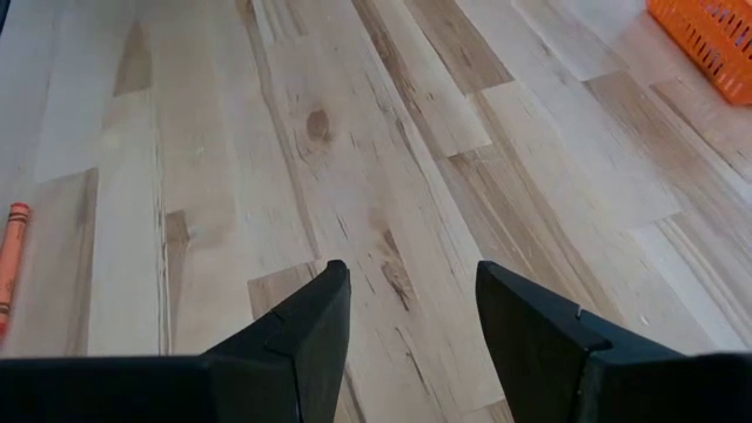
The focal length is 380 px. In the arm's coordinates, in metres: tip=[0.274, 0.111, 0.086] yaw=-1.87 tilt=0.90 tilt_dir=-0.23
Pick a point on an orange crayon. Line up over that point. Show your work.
Orange crayon: pixel (12, 248)
Where the gripper would land: (422, 347)
Gap right in the picture ≈ -0.243 m
Gap up in the picture ≈ 0.056 m
Picture right, in the arm's axes = (cos(yaw), sin(yaw)) = (cos(-1.87), sin(-1.87)) = (-0.295, -0.956)
Picture up, in the arm's axes = (-sin(yaw), cos(yaw)) = (0.956, -0.295)
Move = gap right * picture right + gap up * picture up = -0.243 * (-0.295, -0.956) + 0.056 * (0.956, -0.295) = (0.125, 0.216) m
Goal = tip + move = (0.274, 0.111) + (0.125, 0.216) = (0.399, 0.327) m
Length of the move = sqrt(0.125^2 + 0.216^2) = 0.250 m
Lined up already (within 0.02 m)? 0.250 >= 0.02, so no
